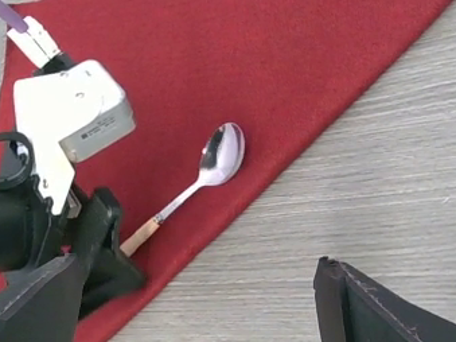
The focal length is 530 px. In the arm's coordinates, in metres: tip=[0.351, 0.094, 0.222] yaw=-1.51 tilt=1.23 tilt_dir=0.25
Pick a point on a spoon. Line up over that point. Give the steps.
Spoon: at (222, 158)
Spot straight below the gripper: (360, 330)
Error right in the image ~ -0.081 m
Error up in the image ~ 0.120 m
Image right, in the arm's axes = (cos(yaw), sin(yaw)) = (cos(-1.51), sin(-1.51)) = (0.061, -0.998)
Image up, in the arm's axes = (-sin(yaw), cos(yaw)) = (0.998, 0.061)
Move = error right * image right + error up * image up = -0.081 * (0.061, -0.998) + 0.120 * (0.998, 0.061) = (0.115, 0.088) m
Goal = tip + move = (0.351, 0.094) + (0.115, 0.088) = (0.466, 0.182) m
Distance to move = sqrt(0.115**2 + 0.088**2) = 0.145 m
Lined up before the move (within 0.02 m)? 0.145 >= 0.02, so no
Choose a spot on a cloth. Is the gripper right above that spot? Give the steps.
Cloth: at (267, 38)
Spot straight below the gripper: (360, 330)
Error right in the image ~ -0.049 m
Error up in the image ~ 0.216 m
Image right, in the arm's axes = (cos(yaw), sin(yaw)) = (cos(-1.51), sin(-1.51)) = (0.061, -0.998)
Image up, in the arm's axes = (-sin(yaw), cos(yaw)) = (0.998, 0.061)
Move = error right * image right + error up * image up = -0.049 * (0.061, -0.998) + 0.216 * (0.998, 0.061) = (0.213, 0.062) m
Goal = tip + move = (0.351, 0.094) + (0.213, 0.062) = (0.564, 0.156) m
Distance to move = sqrt(0.213**2 + 0.062**2) = 0.222 m
Lined up (within 0.02 m)? 0.222 >= 0.02, so no
